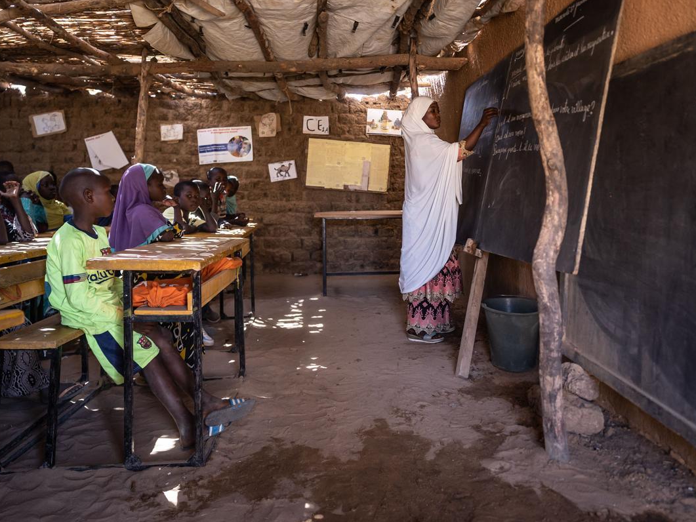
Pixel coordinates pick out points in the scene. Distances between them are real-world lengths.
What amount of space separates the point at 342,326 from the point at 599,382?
258 centimetres

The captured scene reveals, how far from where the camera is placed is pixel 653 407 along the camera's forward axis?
83.8 inches

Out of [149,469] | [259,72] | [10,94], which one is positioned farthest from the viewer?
[10,94]

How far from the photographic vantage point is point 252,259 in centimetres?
549

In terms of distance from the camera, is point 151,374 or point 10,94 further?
point 10,94

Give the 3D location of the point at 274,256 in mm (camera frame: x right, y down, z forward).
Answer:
(-1186, -79, 8128)

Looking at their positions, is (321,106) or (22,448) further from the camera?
(321,106)

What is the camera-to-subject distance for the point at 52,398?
8.13ft

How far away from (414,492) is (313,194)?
20.5ft

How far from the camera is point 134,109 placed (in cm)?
767

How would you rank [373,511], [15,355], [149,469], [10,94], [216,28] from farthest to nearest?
[10,94], [216,28], [15,355], [149,469], [373,511]

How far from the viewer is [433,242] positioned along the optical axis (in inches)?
164

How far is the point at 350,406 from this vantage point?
310cm

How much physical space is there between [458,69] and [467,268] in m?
2.25

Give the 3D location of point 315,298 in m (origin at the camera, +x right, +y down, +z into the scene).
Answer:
(-0.41, 0.47, 6.36)

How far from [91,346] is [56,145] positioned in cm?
636

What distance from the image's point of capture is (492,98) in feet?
13.2

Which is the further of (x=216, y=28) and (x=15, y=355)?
(x=216, y=28)

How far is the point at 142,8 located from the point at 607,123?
352 centimetres

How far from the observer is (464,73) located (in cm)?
538

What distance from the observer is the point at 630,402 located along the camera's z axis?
2.65 meters

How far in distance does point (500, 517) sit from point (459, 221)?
2.78 metres

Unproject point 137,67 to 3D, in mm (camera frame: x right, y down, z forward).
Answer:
(-2262, -2076, 5419)
